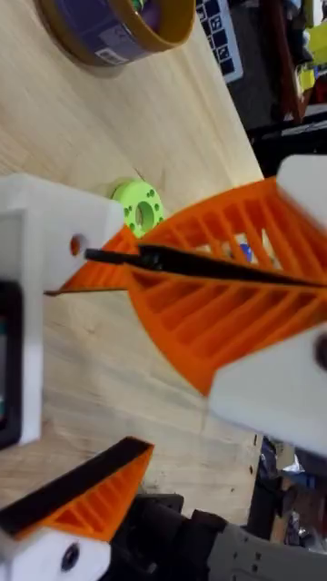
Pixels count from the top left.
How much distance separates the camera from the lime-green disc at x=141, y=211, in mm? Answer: 431 millimetres
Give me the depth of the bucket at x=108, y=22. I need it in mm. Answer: 283 millimetres
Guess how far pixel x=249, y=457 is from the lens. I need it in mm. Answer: 808 millimetres
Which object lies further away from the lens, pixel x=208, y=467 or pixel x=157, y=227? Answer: Pixel x=208, y=467
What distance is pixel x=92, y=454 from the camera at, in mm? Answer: 387 millimetres
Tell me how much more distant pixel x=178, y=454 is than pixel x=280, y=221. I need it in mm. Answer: 411 millimetres
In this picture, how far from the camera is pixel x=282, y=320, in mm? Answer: 116 millimetres
